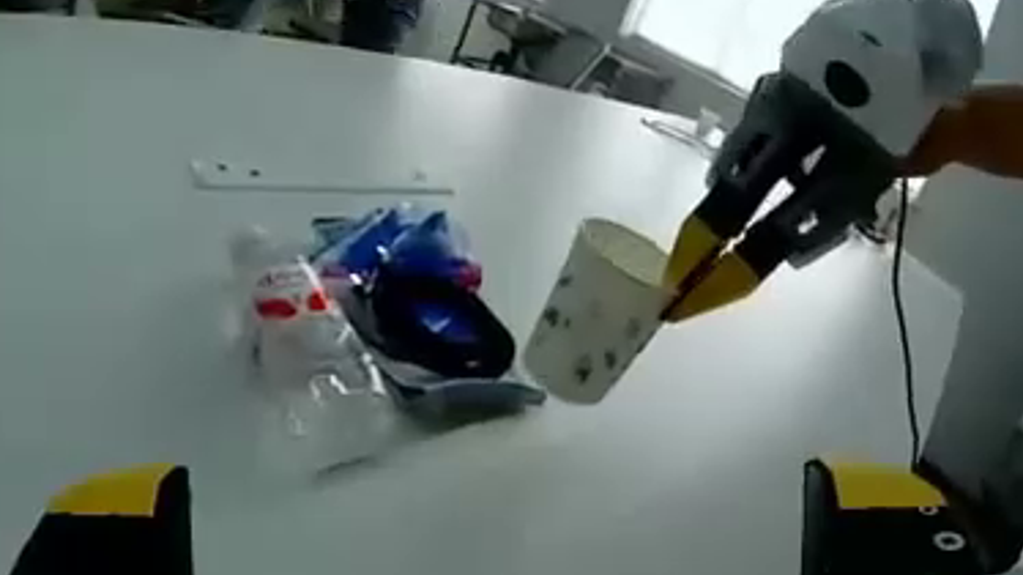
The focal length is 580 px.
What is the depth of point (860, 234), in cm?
141.4
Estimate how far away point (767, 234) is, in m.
0.248
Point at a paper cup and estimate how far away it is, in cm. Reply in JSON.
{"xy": [605, 302], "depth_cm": 26.4}
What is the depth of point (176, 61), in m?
0.727
